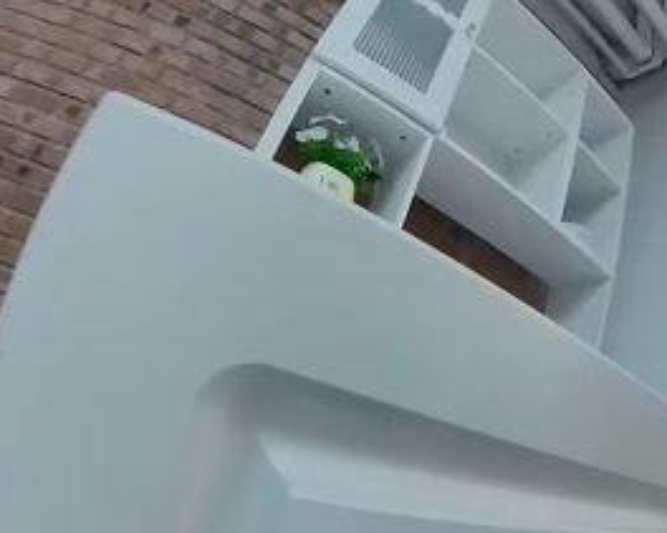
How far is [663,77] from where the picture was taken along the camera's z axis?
148.3 cm

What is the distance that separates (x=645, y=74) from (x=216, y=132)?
2096 mm

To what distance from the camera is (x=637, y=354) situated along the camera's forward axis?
1.005 m

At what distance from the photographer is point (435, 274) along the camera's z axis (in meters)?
0.115

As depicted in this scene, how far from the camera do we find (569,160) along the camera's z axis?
0.992 meters

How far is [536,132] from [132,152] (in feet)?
4.008

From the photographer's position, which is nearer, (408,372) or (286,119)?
(408,372)

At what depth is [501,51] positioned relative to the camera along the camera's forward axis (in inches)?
46.24

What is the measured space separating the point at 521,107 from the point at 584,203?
0.434 metres

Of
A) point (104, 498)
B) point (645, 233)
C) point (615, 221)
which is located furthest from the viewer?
point (645, 233)

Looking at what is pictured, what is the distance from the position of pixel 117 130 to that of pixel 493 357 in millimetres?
131

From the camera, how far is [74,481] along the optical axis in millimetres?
82

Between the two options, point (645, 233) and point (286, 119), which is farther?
point (645, 233)

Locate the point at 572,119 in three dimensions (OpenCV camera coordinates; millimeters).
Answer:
(699, -493, 1048)

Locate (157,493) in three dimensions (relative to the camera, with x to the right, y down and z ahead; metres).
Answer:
(-0.050, 0.057, 0.088)

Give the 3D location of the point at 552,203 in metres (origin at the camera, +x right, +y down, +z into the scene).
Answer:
(0.579, -0.199, 0.953)

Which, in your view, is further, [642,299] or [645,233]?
[645,233]

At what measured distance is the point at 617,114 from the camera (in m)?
1.151

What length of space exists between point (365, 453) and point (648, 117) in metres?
2.150

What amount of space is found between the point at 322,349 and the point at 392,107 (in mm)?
788

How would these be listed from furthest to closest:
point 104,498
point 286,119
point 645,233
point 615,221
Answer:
point 645,233 > point 615,221 > point 286,119 > point 104,498

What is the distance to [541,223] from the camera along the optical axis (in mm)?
934

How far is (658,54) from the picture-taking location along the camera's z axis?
4.545 feet
